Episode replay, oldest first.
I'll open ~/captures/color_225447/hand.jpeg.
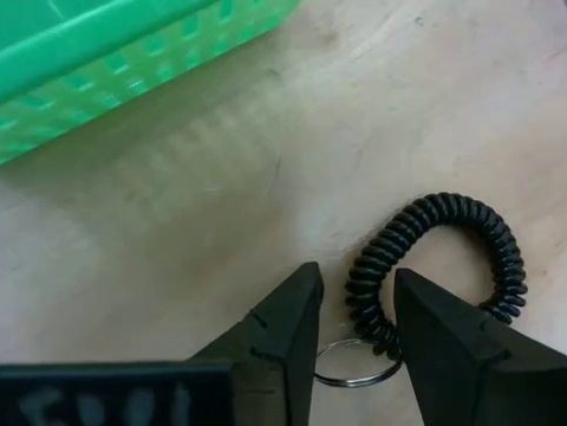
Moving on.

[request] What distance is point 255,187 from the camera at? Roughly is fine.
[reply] approx. 10 cm
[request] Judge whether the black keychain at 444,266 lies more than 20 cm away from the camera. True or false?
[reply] false
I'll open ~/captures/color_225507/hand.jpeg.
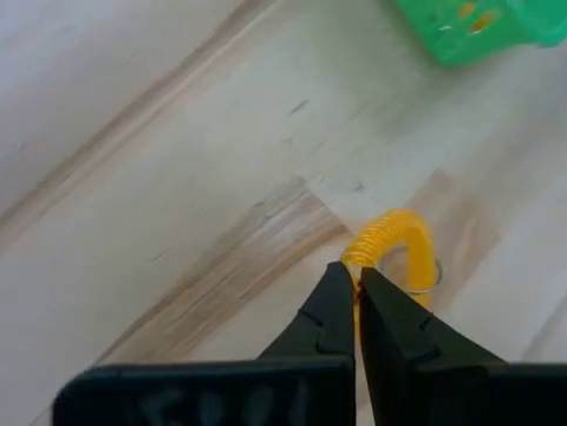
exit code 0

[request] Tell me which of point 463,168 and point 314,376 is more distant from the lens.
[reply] point 463,168
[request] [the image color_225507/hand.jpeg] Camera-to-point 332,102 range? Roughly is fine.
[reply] approx. 15 cm
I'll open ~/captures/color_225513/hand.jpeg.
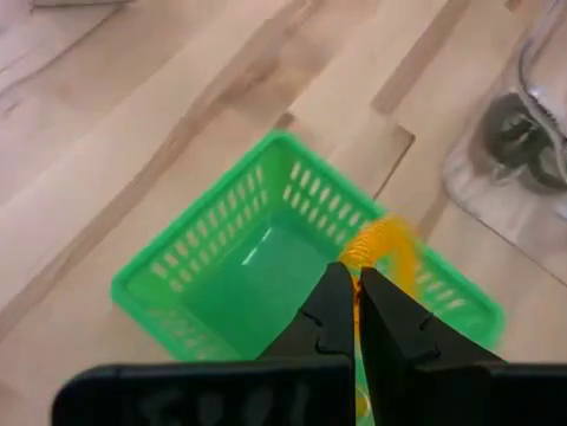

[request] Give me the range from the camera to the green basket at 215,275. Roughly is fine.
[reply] approx. 23 cm
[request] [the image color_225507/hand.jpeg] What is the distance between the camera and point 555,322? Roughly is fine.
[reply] approx. 16 cm
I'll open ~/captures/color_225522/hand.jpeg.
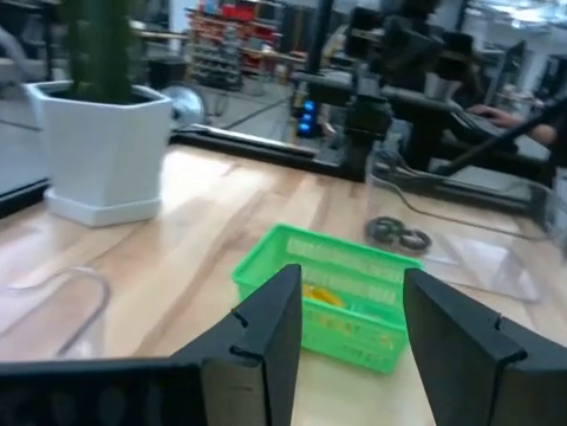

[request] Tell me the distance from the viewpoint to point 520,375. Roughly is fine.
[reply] approx. 5 cm
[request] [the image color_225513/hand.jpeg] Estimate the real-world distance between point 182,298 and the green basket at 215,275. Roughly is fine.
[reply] approx. 2 cm
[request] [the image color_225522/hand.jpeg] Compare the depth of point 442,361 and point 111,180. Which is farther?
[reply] point 111,180
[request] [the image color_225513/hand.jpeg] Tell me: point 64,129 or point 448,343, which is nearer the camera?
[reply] point 448,343
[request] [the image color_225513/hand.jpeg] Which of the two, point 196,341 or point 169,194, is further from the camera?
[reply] point 169,194
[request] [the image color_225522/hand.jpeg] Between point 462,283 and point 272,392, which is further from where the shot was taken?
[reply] point 462,283
